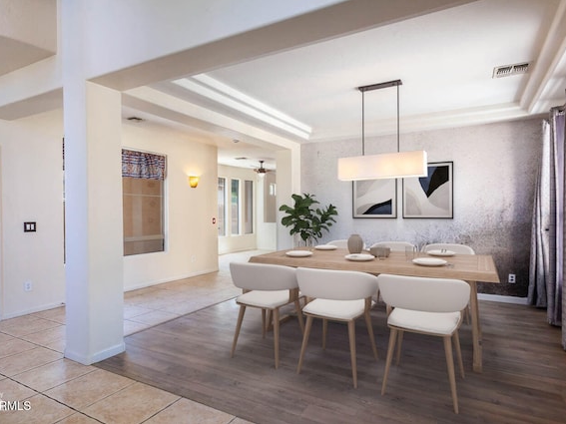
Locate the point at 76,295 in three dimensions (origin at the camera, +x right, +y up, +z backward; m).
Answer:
(-1.66, -0.67, -2.76)

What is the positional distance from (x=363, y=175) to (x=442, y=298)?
2.01 metres

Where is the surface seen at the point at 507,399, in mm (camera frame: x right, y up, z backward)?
(1412, -1181, -2213)

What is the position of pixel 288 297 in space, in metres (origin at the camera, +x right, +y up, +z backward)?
(0.05, -0.73, -2.97)

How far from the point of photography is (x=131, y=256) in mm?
5337

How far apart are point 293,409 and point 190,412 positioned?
628mm

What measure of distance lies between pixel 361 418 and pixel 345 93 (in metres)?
3.28

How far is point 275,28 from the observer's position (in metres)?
1.97

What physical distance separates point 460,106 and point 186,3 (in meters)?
3.77

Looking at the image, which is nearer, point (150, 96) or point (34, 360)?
point (34, 360)

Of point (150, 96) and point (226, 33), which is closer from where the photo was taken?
point (226, 33)

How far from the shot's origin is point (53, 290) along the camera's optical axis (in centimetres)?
433

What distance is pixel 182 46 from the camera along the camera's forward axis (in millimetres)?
2218

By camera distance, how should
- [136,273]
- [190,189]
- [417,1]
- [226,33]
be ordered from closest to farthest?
[417,1] → [226,33] → [136,273] → [190,189]

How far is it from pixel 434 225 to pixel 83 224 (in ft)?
14.3

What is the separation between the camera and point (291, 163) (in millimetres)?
5913

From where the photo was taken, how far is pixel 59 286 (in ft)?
14.4

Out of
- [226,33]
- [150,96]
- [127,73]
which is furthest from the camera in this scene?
[150,96]

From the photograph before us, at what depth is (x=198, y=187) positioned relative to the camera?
652cm

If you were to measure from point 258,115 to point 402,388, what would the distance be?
3437 mm

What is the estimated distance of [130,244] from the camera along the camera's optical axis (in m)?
5.40

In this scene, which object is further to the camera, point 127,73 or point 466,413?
point 127,73

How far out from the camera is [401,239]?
5221 mm
